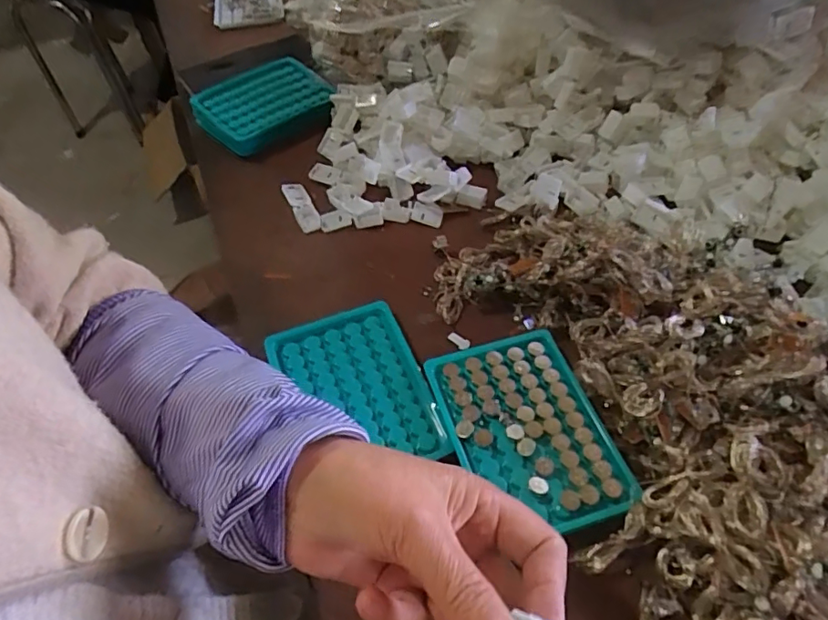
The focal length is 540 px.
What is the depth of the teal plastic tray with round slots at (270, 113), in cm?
58.7
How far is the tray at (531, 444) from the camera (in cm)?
34.8
